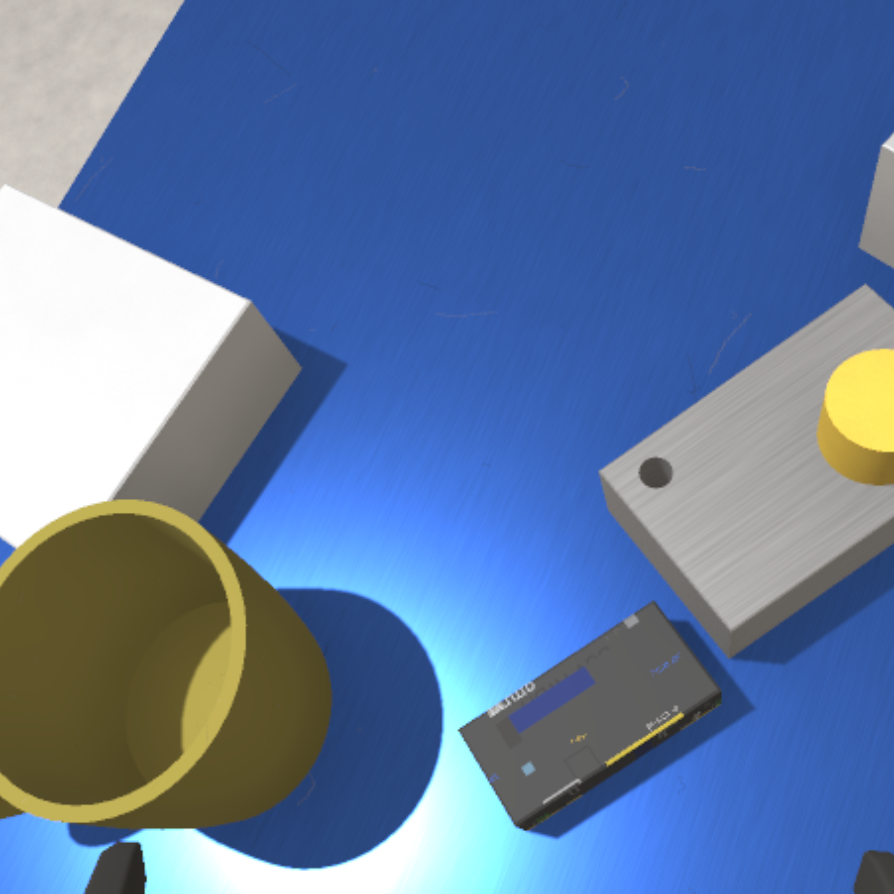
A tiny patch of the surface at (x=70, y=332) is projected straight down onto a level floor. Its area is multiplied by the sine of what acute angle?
Around 90 deg.
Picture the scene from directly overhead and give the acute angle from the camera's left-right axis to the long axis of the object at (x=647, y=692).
Around 32 deg.
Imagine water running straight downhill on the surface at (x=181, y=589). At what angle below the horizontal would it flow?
Around 84 deg.
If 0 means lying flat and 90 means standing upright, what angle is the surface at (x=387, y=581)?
Around 0 deg.
